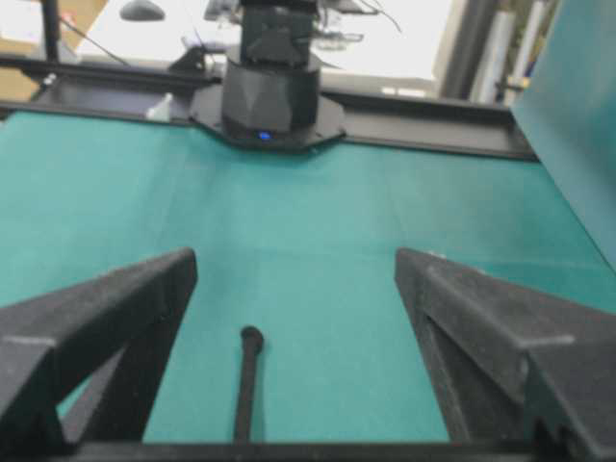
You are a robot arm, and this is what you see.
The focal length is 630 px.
Query: Which is closer to where the photo was taken from, the point at (214,115) or the point at (524,55)?
Result: The point at (214,115)
Query: Estimate how far from the lens the point at (477,350) is. Answer in cm. A rough figure will do.
Result: About 11 centimetres
Query: For this image, is the camera closer to the point at (561,255) or not, when compared with the point at (449,111)? (Y/N)
Result: Y
